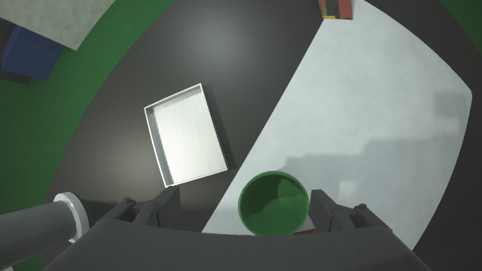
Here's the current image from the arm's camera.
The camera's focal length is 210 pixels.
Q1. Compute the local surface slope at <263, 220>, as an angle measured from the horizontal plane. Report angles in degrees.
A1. approximately 72°

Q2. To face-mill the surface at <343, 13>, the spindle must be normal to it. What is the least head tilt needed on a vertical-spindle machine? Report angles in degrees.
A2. approximately 26°

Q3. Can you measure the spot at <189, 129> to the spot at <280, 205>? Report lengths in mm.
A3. approximately 130 millimeters

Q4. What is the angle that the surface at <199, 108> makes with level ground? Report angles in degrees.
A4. approximately 0°

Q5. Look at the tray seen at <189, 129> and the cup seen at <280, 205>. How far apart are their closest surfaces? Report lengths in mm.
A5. approximately 29 millimeters

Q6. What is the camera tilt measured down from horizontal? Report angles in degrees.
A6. approximately 82°

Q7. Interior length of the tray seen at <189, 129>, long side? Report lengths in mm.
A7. approximately 95 millimeters

